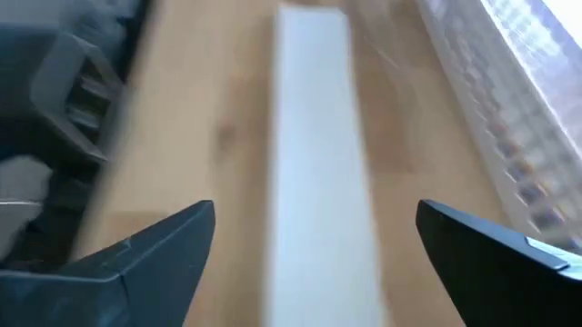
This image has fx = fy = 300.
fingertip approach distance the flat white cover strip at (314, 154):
69 millimeters
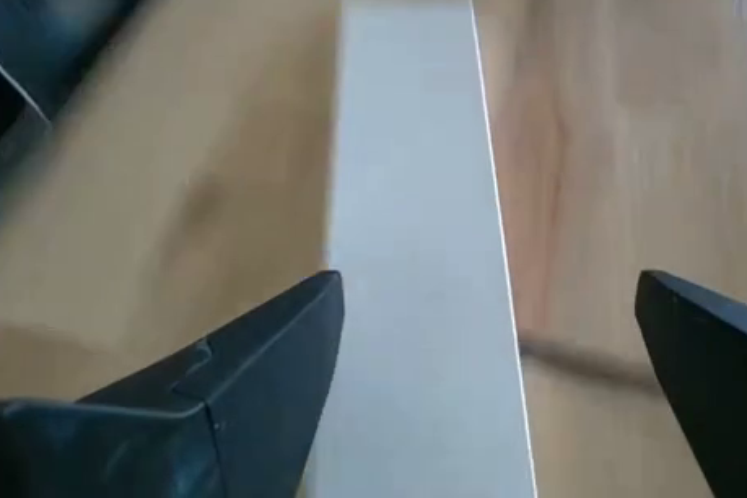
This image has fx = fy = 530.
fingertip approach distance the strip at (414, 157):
63 millimeters
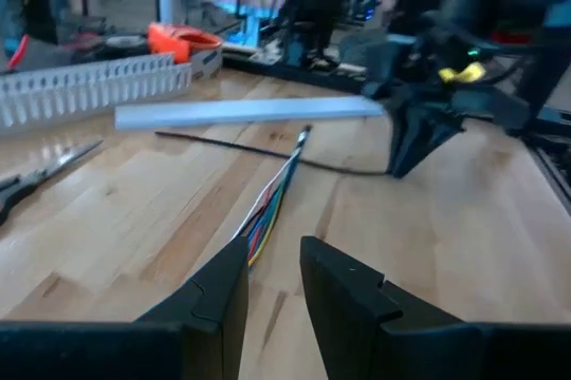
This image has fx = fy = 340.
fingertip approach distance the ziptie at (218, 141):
310 millimeters
